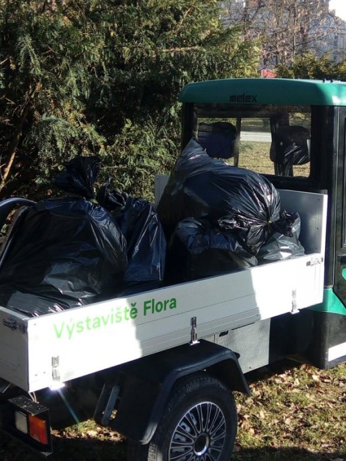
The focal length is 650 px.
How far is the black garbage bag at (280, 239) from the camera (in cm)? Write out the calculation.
Opposite edges: (283, 210), (283, 259)
Actual size ≈ 29.5 cm
Size in pixels = 259 - 210 = 49 px
Distance = focal length · actual size / size in pixels = 650 · 29.5 / 49 = 391.3 cm
